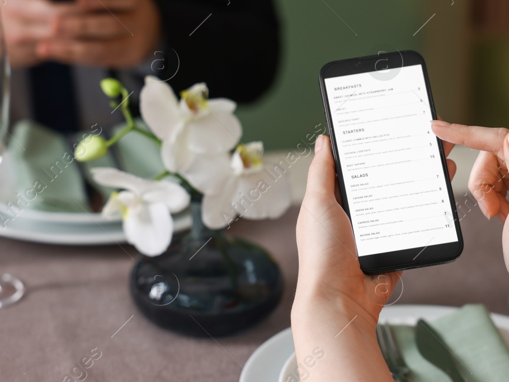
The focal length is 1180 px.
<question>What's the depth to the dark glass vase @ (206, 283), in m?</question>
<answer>approx. 0.788 meters</answer>
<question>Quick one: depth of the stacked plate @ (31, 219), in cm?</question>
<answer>approx. 91.3 centimeters</answer>
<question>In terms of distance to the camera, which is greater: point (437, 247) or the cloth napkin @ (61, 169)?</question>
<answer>the cloth napkin @ (61, 169)</answer>
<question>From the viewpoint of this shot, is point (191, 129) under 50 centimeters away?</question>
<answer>no</answer>
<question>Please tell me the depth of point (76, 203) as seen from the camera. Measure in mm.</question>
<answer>approx. 911 millimeters</answer>
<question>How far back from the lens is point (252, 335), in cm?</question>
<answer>approx. 79.7 centimeters</answer>
